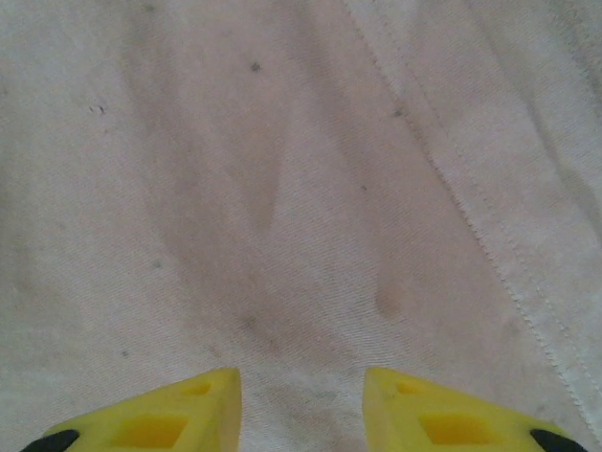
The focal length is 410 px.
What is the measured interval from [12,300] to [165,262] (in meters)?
0.04

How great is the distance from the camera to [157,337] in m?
0.11

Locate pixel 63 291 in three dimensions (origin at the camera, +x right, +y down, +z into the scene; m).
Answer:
(-0.065, 0.018, 0.111)

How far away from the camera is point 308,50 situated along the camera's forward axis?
0.340 feet

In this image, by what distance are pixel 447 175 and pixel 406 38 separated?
0.04 metres

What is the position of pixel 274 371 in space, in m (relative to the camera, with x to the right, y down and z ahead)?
(-0.007, 0.041, 0.113)

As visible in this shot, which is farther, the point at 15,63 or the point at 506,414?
the point at 15,63

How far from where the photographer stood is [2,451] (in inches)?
4.57

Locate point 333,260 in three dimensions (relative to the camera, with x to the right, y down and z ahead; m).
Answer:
(0.009, 0.009, 0.109)

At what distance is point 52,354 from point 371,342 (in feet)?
0.29

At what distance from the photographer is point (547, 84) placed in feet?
0.34

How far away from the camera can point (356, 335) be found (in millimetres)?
112

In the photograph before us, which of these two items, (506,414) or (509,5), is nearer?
(506,414)

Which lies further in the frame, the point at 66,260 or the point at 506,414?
the point at 66,260

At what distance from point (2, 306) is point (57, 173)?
0.133 feet

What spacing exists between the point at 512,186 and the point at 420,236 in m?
0.03

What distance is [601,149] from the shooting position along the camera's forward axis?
0.11 meters

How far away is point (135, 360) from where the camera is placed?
11.3 centimetres

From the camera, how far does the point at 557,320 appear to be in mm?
111

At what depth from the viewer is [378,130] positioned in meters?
0.11
